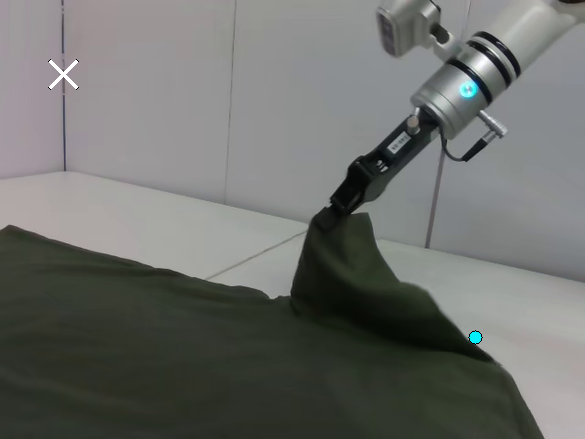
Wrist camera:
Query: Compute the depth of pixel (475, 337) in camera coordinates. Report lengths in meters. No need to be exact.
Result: 0.57 m
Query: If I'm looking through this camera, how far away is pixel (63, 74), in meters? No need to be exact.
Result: 1.08 m
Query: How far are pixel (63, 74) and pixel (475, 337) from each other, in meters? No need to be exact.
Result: 0.89 m
